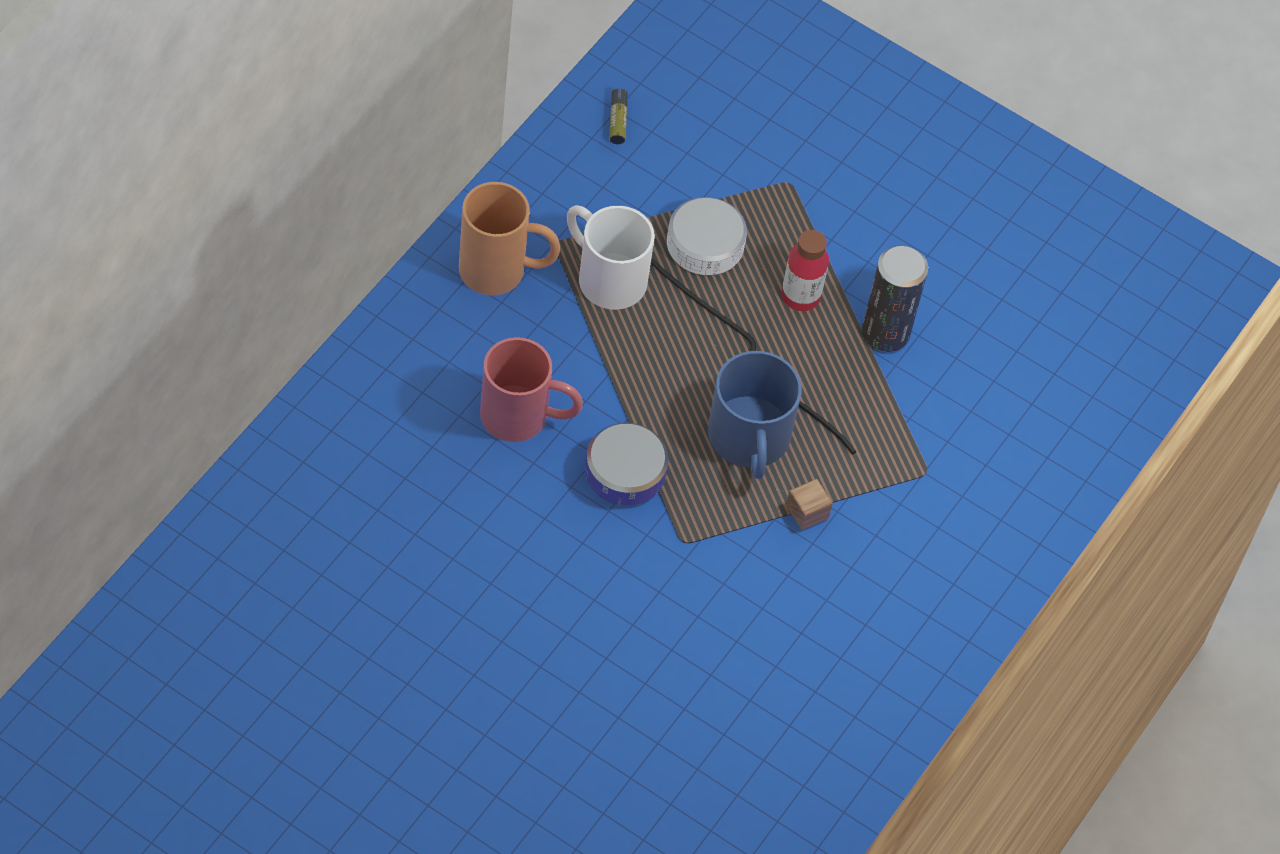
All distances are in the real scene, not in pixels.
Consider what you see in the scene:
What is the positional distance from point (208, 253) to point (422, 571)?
1.985 feet

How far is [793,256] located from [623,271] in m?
0.18

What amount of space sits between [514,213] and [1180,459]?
0.91 meters

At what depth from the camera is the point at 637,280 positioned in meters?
3.69

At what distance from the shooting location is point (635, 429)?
3.60 meters

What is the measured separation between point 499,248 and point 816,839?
71.6cm

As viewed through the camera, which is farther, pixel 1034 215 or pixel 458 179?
pixel 458 179

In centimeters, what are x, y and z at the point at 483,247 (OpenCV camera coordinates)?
(-16.5, -18.9, 364.6)

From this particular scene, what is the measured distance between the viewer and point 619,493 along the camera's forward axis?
3568mm

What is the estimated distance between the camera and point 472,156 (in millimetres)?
4550

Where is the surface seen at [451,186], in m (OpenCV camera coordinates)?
(-0.248, -0.316, 4.543)

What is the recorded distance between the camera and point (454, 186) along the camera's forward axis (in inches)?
179.26

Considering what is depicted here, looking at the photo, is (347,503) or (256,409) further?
(256,409)

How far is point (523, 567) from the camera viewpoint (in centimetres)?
354.7

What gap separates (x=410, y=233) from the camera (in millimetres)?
4504

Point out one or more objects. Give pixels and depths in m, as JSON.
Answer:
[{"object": "block", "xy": [809, 504], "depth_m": 3.573}]

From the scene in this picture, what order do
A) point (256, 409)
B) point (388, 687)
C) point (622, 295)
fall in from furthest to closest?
1. point (256, 409)
2. point (622, 295)
3. point (388, 687)

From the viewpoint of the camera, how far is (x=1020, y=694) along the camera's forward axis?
2984mm
